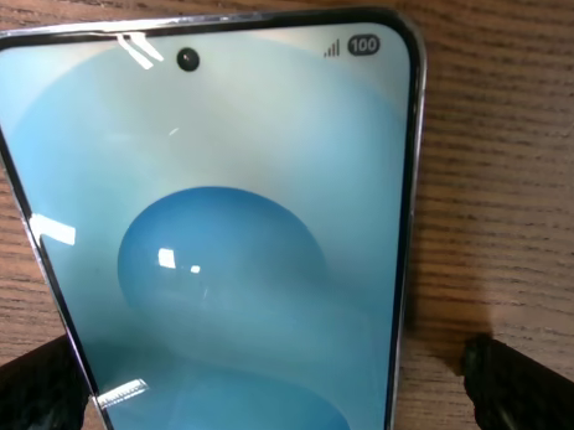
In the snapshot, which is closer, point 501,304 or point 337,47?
point 337,47

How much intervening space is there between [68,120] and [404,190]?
0.058 meters

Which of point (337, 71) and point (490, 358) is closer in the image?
point (337, 71)

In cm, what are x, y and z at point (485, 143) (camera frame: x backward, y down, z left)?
(-7.1, -1.3, -3.5)

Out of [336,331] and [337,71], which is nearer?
[337,71]

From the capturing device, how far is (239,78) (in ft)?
0.207

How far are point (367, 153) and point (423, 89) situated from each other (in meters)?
0.014

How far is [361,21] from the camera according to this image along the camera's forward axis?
0.202 ft

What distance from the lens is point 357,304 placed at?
82 millimetres

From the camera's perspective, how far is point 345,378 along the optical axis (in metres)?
0.091

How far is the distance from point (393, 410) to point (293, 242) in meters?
0.056

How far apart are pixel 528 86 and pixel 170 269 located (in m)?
0.071

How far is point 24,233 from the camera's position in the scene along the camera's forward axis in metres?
0.080

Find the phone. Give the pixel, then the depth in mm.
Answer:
(226, 226), 73 mm

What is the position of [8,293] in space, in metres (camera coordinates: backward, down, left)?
(-0.087, 0.017, 0.061)

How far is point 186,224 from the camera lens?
2.88 inches

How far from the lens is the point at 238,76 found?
6.3cm

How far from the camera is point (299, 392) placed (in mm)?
92
